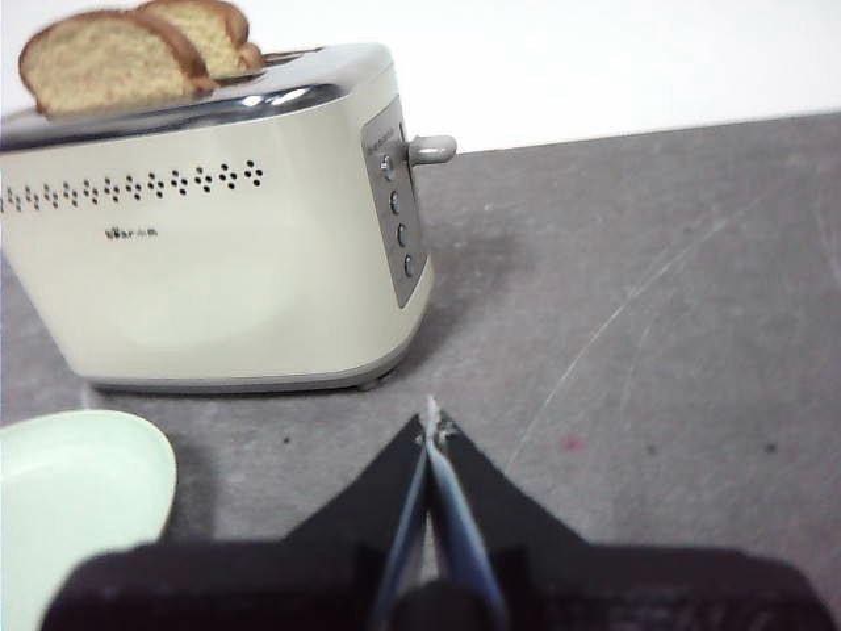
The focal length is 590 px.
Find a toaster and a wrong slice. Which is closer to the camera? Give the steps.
Toaster: at (209, 237), depth ≈ 31.1 cm
Wrong slice: at (209, 28), depth ≈ 35.6 cm
Compare the depths: 31.1 < 35.6
Answer: toaster
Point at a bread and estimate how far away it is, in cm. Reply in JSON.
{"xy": [99, 61], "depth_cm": 30.5}
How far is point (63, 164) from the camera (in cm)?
30.4
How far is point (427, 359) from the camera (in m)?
0.387
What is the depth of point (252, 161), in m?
0.285
